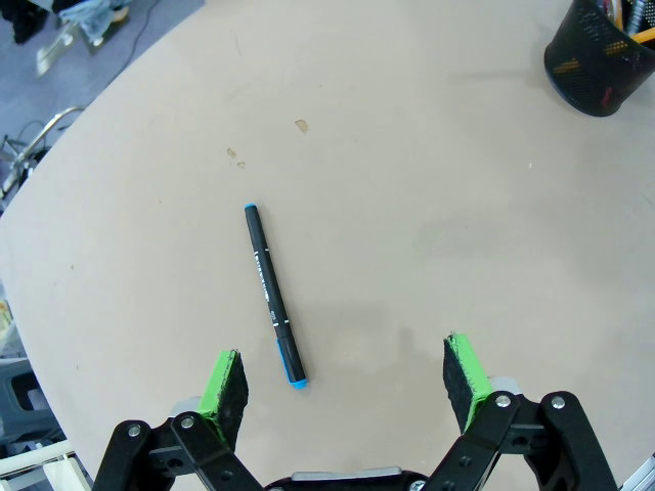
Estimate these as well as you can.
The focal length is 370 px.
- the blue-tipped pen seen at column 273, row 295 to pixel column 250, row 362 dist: 53 mm
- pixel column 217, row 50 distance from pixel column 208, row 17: 49 mm
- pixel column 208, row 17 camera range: 293 mm
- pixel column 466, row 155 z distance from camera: 241 mm
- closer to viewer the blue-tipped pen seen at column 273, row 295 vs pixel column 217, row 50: the blue-tipped pen seen at column 273, row 295
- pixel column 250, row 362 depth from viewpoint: 251 mm
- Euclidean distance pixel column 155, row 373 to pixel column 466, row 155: 286 mm
